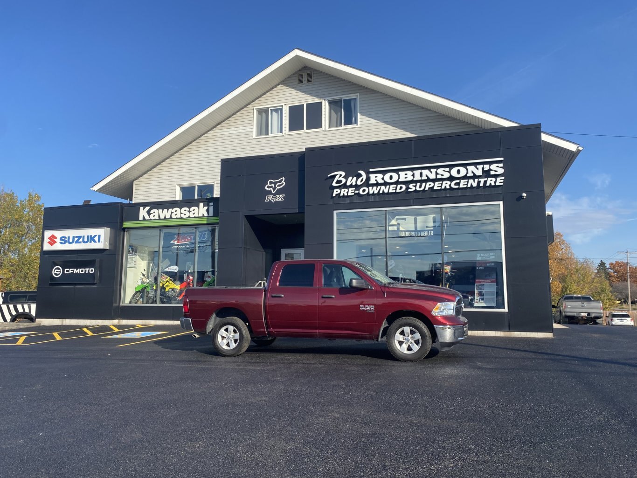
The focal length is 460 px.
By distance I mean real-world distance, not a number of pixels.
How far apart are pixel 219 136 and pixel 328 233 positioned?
8062 millimetres

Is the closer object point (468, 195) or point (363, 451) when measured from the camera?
point (363, 451)

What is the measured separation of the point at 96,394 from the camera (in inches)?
246

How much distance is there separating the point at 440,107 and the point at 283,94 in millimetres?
6527

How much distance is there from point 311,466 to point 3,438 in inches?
125

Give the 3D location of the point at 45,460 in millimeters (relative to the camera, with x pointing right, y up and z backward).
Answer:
(-2328, -1896, -3957)

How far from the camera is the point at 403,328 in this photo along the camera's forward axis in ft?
26.9

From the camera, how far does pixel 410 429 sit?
4.54 metres

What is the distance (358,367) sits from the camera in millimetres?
7805

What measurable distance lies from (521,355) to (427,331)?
2315 mm

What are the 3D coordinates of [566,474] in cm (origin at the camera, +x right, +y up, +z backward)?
(186, -176, -347)

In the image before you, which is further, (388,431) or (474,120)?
(474,120)

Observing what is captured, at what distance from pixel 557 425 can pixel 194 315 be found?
271 inches

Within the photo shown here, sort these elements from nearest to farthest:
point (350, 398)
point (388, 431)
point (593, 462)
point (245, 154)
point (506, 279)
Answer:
point (593, 462) < point (388, 431) < point (350, 398) < point (506, 279) < point (245, 154)

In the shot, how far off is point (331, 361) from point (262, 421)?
12.1 feet

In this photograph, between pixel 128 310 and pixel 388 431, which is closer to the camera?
pixel 388 431

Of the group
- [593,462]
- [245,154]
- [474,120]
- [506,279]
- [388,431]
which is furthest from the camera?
[245,154]

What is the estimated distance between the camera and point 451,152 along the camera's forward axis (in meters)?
13.7

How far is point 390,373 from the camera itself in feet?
23.6

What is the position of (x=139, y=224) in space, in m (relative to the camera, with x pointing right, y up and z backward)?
(-7.05, 0.57, -18.20)

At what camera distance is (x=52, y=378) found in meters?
7.38

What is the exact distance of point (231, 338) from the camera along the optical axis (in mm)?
9227

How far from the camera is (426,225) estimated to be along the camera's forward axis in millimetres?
13805
